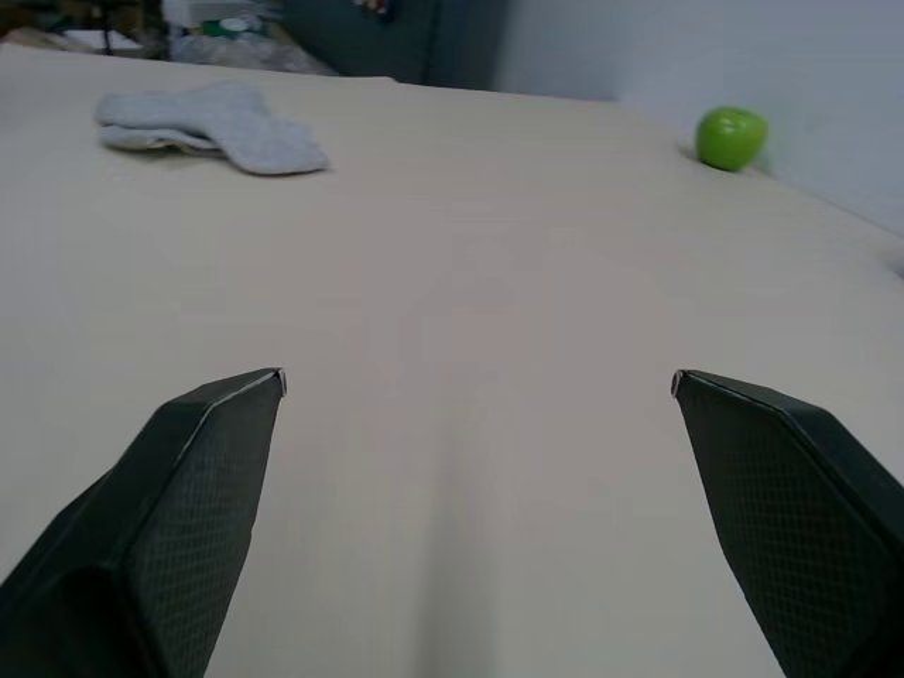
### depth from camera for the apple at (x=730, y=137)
62.7 cm

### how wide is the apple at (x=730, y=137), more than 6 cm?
yes

